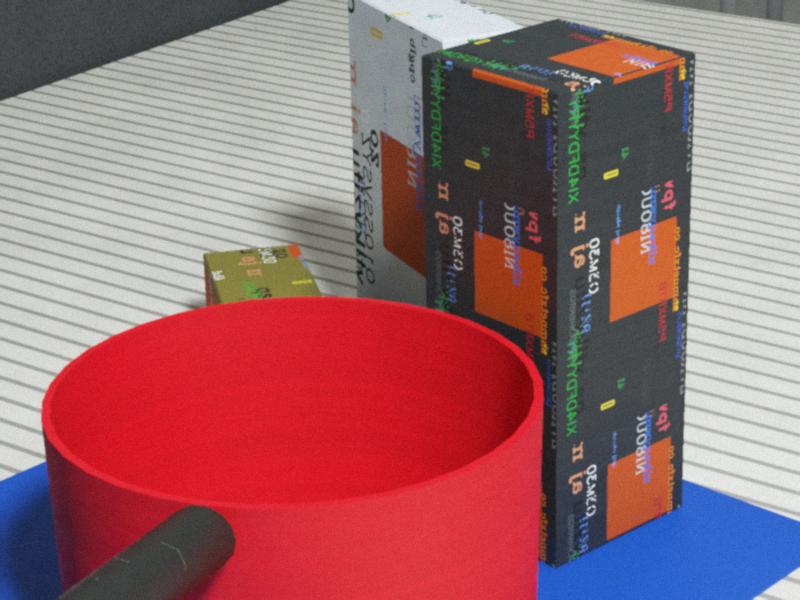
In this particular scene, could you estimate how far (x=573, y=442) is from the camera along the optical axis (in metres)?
0.789

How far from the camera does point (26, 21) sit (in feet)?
4.583

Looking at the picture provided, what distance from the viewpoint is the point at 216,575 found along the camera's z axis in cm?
66.4

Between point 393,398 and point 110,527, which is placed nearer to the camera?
point 110,527

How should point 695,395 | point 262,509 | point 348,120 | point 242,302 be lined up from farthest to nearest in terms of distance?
point 348,120
point 695,395
point 242,302
point 262,509

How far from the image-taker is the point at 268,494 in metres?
0.832

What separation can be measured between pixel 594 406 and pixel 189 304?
32.0cm

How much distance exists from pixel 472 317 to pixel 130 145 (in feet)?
1.762

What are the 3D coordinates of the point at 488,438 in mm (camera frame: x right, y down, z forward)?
(32, 51, 785)

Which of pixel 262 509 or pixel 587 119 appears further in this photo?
pixel 587 119

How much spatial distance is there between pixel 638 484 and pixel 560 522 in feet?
0.140

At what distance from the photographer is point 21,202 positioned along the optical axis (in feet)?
3.943

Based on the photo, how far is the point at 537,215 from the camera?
75.7 centimetres

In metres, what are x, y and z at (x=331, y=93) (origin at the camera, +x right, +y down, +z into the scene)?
(-0.044, -0.133, 1.382)

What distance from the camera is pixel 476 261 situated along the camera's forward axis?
2.589 ft

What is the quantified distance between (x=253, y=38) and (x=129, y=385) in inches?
29.78

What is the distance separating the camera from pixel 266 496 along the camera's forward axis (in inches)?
32.76
